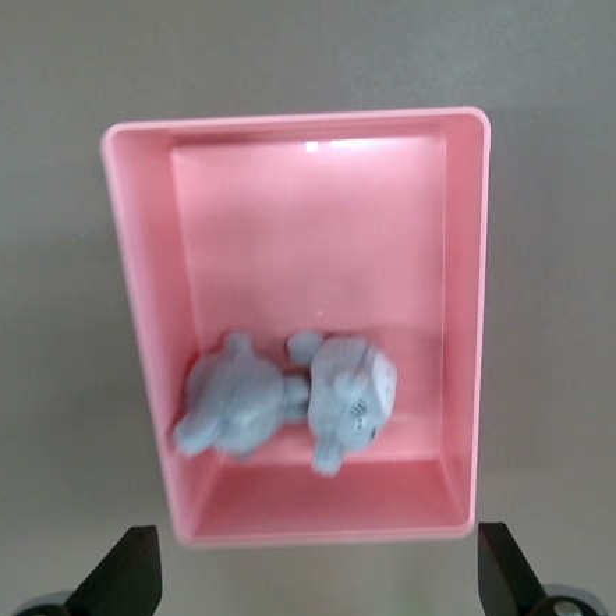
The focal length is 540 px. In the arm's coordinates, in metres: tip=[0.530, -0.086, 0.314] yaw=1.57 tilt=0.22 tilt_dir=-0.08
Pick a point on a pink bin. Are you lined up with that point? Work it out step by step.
Pink bin: pixel (296, 123)
Where the gripper would land: (343, 284)
Error right in the picture ≈ -0.026 m
Error up in the picture ≈ 0.127 m
Picture right, in the arm's axes = (cos(yaw), sin(yaw)) = (cos(1.57), sin(1.57)) = (0.001, 1.000)
Picture up, in the arm's axes = (-sin(yaw), cos(yaw)) = (-1.000, 0.001)
Move = error right × picture right + error up × picture up = -0.026 × (0.001, 1.000) + 0.127 × (-1.000, 0.001) = (-0.127, -0.026) m
Goal = tip + move = (0.530, -0.086) + (-0.127, -0.026) = (0.403, -0.112) m
Length of the move = √((-0.127)² + (-0.026)²) = 0.130 m
Lined up (within 0.02 m)? 0.130 ≥ 0.02, so no
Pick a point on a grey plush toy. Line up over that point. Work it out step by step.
Grey plush toy: pixel (290, 396)
Where the gripper would land: (343, 284)
Error right in the picture ≈ -0.046 m
Error up in the picture ≈ -0.087 m
Picture right, in the arm's axes = (cos(yaw), sin(yaw)) = (cos(1.57), sin(1.57)) = (0.001, 1.000)
Picture up, in the arm's axes = (-sin(yaw), cos(yaw)) = (-1.000, 0.001)
Move = error right × picture right + error up × picture up = -0.046 × (0.001, 1.000) + (-0.087) × (-1.000, 0.001) = (0.087, -0.046) m
Goal = tip + move = (0.530, -0.086) + (0.087, -0.046) = (0.617, -0.132) m
Length of the move = √(0.087² + (-0.046)²) = 0.098 m
Lined up already (within 0.02 m)? 0.098 ≥ 0.02, so no
